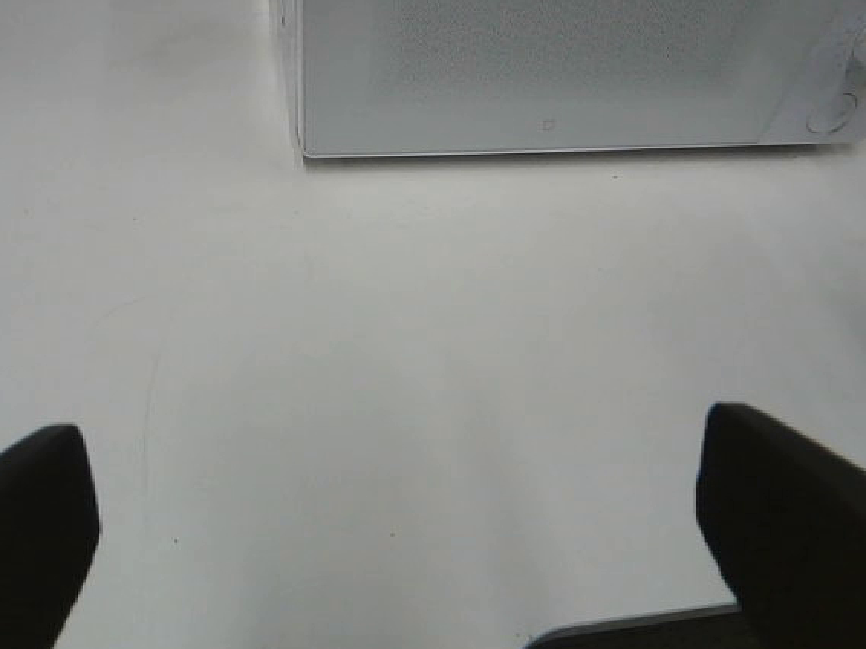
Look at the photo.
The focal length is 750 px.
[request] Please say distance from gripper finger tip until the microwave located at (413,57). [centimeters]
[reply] 39.1 cm
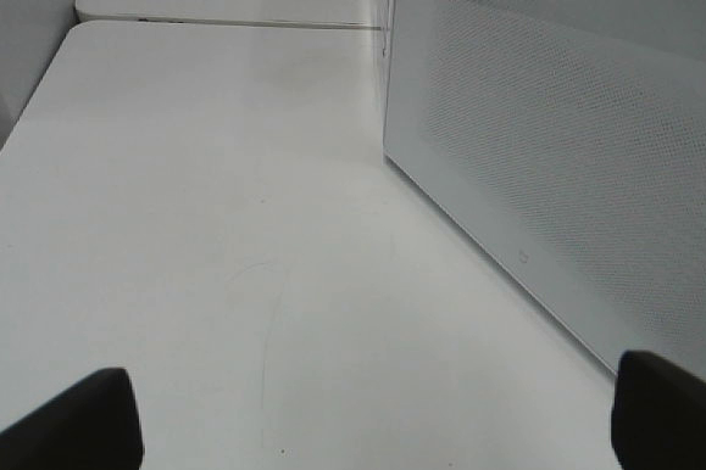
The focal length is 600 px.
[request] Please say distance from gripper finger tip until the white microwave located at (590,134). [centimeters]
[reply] 26.7 cm
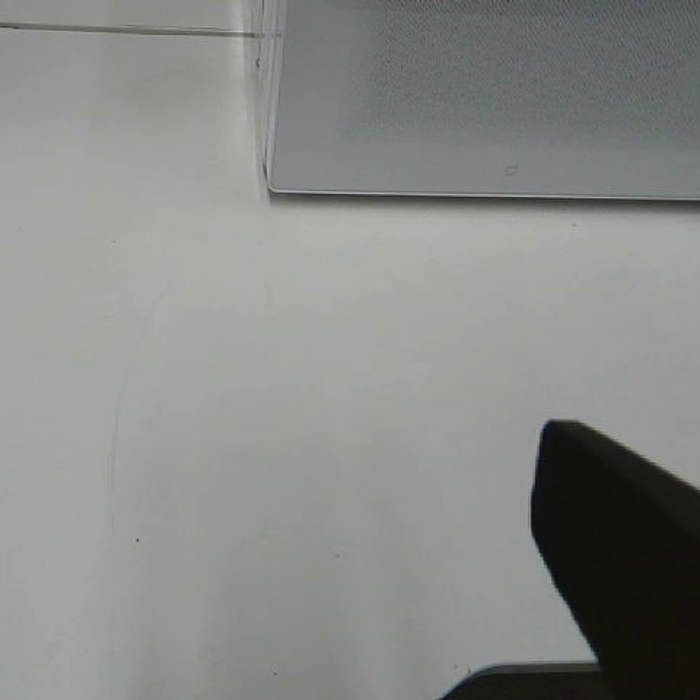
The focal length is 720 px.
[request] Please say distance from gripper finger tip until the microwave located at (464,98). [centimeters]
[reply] 43.0 cm
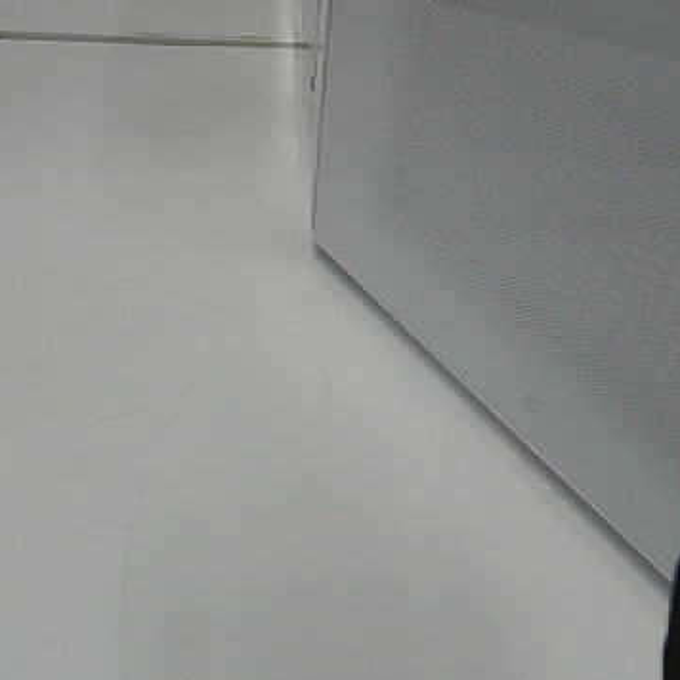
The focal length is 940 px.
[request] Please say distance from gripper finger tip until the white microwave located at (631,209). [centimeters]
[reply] 27.0 cm
